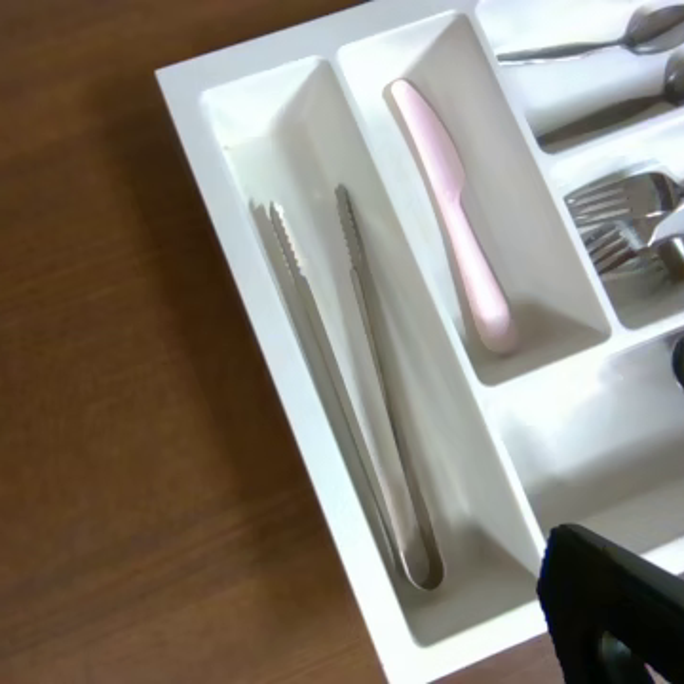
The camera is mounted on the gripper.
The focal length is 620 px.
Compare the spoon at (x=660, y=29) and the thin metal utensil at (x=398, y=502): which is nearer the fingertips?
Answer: the thin metal utensil
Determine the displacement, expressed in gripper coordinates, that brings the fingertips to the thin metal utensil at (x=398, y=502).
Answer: right by 0.080 m, then down by 0.158 m, then forward by 0.198 m
